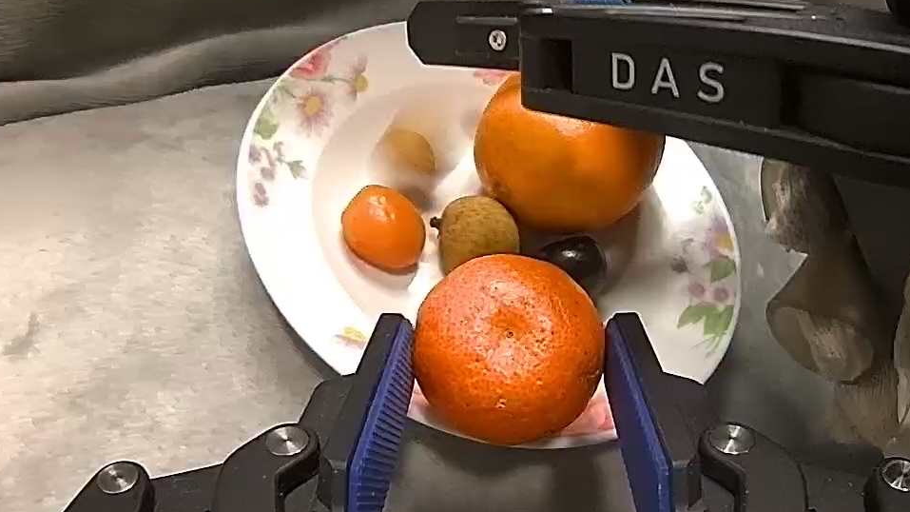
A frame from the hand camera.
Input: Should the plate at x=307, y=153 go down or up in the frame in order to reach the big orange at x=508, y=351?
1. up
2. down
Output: 2. down
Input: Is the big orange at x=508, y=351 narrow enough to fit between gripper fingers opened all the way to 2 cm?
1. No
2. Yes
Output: 1. No
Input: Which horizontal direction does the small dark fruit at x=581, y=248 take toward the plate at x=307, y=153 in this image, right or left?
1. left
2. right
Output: 1. left
